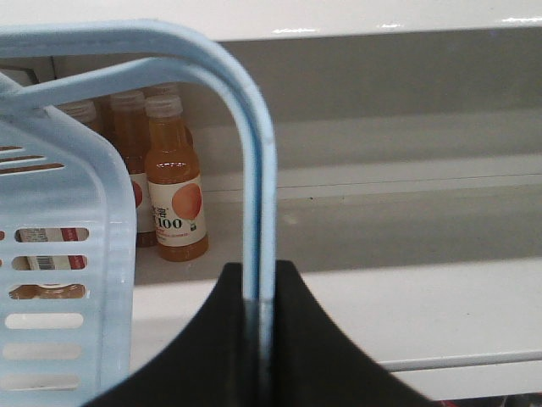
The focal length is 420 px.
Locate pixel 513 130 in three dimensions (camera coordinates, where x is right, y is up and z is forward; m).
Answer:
(0.382, 0.088, 0.642)

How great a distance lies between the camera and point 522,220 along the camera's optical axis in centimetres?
58.5

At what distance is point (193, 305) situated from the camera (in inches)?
18.05

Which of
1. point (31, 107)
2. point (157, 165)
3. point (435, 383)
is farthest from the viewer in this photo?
point (157, 165)

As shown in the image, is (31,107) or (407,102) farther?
(407,102)

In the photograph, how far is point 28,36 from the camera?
0.123m

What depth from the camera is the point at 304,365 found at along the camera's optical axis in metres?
0.067

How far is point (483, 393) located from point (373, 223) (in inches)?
10.55

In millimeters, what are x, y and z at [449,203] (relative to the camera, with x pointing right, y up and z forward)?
(282, -24, 637)

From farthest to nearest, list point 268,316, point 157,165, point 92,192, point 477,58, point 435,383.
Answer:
point 477,58 > point 157,165 > point 435,383 > point 92,192 > point 268,316

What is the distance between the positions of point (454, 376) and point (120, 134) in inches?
17.13

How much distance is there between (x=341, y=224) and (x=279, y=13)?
40.2 centimetres

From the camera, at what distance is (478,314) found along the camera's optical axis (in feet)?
1.377

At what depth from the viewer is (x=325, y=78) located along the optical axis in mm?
607

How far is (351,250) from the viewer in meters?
0.537

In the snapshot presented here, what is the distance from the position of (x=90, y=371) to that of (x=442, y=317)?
1.098ft

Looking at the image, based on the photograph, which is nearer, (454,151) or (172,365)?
(172,365)

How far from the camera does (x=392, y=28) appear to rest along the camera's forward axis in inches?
9.64

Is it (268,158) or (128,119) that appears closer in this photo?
(268,158)

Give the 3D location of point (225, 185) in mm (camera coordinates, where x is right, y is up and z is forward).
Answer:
(-60, 3, 670)

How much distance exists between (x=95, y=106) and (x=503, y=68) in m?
0.561

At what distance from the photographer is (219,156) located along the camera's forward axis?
64.5 centimetres

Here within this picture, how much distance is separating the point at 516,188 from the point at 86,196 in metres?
0.659
